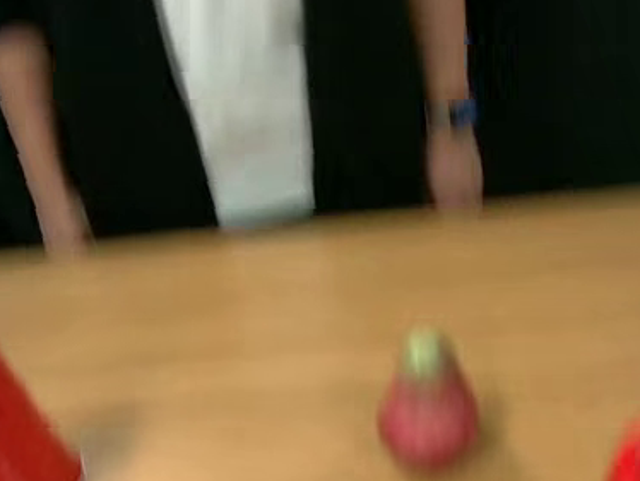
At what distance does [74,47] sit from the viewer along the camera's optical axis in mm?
671

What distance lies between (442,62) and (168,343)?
15.69 inches

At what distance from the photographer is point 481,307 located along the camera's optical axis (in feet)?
1.747

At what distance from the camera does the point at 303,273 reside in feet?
2.044

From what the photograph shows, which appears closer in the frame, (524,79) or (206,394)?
(206,394)

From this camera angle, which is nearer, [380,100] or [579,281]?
[579,281]

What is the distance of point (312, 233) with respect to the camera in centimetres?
68.9

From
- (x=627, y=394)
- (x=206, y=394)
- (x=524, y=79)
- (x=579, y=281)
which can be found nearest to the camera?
(x=627, y=394)

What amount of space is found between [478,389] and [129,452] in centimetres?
24.2

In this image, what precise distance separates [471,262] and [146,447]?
0.318 metres

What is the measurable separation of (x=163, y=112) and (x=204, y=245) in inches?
5.67

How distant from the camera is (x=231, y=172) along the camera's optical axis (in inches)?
28.77

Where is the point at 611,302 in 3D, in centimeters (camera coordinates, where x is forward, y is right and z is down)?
(51.1, 22.9, 4.8)

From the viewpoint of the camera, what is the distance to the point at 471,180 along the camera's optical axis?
730mm

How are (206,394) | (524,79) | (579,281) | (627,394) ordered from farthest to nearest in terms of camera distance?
(524,79)
(579,281)
(206,394)
(627,394)

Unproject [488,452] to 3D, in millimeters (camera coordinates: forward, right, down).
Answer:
(397, 104, 131)

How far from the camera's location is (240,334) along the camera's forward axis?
0.548m

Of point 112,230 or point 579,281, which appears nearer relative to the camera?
point 579,281

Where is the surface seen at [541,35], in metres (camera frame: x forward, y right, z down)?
(0.750, 0.248, -0.229)

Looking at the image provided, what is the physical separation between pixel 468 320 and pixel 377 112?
279mm

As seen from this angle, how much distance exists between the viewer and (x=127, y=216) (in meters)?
0.752

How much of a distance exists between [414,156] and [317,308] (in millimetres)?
251

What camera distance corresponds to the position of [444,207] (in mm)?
743
